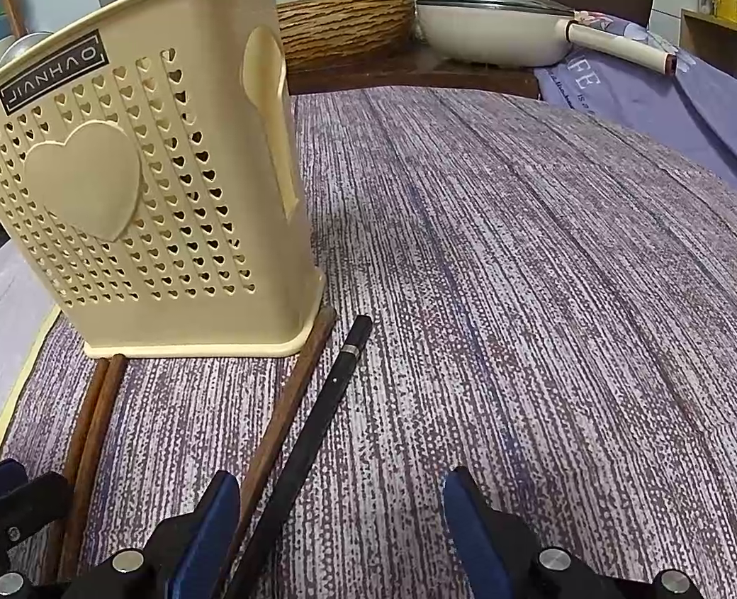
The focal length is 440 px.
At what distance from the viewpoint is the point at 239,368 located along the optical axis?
184 millimetres

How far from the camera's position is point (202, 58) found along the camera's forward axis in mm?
103

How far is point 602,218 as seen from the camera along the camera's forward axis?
25.3cm

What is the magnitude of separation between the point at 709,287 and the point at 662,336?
0.228 ft

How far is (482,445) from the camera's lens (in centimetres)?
14.4

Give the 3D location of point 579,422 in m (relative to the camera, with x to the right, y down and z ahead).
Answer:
(0.080, 0.043, 0.145)

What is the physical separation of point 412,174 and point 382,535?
0.254 m

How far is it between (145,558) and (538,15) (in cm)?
75.4

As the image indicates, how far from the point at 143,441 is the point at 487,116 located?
0.424 m

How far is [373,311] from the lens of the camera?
20.3 centimetres

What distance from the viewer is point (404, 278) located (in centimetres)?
21.9

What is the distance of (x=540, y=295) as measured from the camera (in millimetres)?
199

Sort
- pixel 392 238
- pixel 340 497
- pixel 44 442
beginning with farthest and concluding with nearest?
pixel 392 238
pixel 44 442
pixel 340 497

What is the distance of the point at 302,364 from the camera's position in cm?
17.6

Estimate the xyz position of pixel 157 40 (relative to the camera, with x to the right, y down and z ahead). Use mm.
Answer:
(-57, -76, 97)

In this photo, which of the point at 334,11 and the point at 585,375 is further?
the point at 334,11

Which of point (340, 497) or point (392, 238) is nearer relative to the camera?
point (340, 497)

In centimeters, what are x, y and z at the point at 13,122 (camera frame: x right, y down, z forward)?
(-12.5, -7.1, 10.9)

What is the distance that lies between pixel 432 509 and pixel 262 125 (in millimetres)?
138

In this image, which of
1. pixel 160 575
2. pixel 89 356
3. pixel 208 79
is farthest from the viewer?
pixel 89 356

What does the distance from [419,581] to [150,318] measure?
0.506ft

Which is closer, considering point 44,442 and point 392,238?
point 44,442

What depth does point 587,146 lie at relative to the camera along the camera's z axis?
0.353 meters
